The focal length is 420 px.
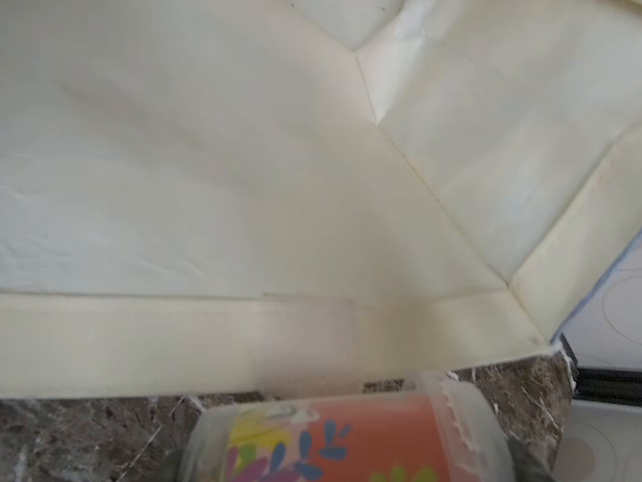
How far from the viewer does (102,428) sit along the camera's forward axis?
21.2 cm

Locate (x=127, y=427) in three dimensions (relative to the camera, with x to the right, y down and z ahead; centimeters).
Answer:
(-9.7, 8.7, 21.8)

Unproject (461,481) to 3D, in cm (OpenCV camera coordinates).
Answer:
(2.3, 3.7, 6.8)

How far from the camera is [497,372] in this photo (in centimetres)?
41.0

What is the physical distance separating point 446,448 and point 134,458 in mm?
197

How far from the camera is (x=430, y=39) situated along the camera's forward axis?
25.7 centimetres

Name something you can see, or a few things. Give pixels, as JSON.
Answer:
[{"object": "red-labelled jar", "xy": [349, 465]}]

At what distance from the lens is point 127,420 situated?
21.9cm

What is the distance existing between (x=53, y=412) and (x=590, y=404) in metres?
0.61

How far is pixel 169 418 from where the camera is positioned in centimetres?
23.0

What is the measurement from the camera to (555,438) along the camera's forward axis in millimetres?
456

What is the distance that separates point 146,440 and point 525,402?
37.6cm

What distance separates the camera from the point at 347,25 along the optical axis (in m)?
0.29

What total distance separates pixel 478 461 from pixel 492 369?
0.38 m

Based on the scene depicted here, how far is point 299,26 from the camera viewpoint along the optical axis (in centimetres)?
28.0
